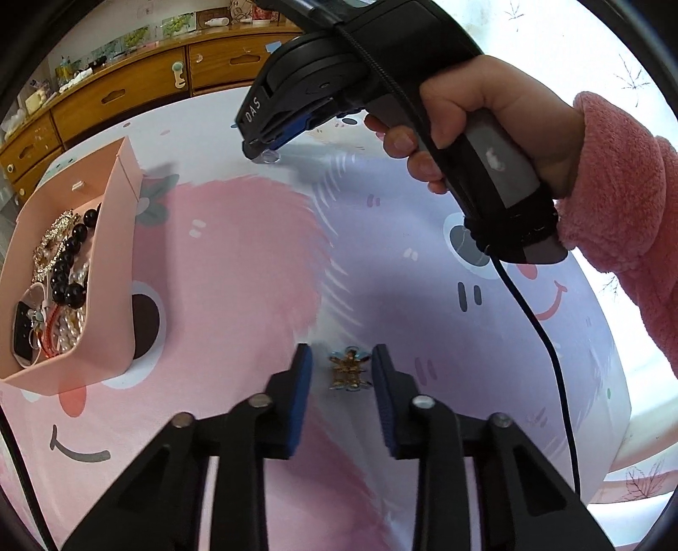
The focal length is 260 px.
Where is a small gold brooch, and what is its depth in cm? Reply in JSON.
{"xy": [349, 373], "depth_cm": 12.8}
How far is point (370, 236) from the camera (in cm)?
17.5
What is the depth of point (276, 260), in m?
0.154
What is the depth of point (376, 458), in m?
0.110
